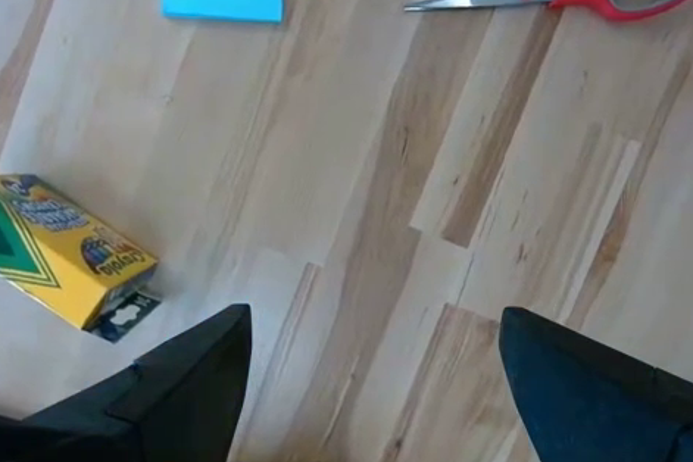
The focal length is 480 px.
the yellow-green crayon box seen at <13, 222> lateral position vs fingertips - Left by 18.2 cm.
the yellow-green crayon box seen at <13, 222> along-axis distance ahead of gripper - 13.8 cm.
